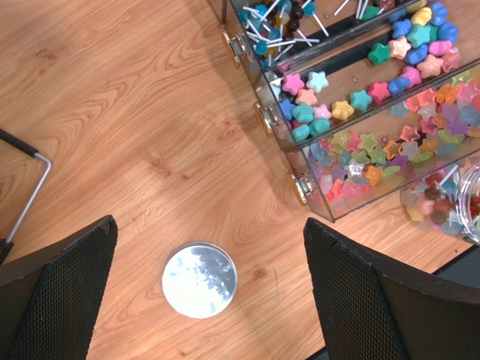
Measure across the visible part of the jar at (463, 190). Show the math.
Actual size ≈ 7.7 cm
Endpoints: (463, 160), (463, 239)
Apparent size = 239 - 160 = 79 px
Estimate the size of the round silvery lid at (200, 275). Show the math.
Actual size ≈ 8.7 cm
Endpoints: (187, 316), (212, 243)
Apparent size = √((212 - 187)² + (316 - 243)²) = 77 px
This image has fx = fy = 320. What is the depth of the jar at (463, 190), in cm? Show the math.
Depth = focal length × actual size / apparent size = 320 × 7.7 / 79 = 31.2 cm
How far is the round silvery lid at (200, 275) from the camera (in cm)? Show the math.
Depth = focal length × actual size / apparent size = 320 × 8.7 / 77 = 36.2 cm
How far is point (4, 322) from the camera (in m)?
0.069
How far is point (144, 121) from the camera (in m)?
0.372
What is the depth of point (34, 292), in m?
0.080
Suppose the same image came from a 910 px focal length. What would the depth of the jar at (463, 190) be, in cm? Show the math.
Depth = focal length × actual size / apparent size = 910 × 7.7 / 79 = 88.7 cm
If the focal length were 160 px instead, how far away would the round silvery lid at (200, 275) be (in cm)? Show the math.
Depth = focal length × actual size / apparent size = 160 × 8.7 / 77 = 18.1 cm
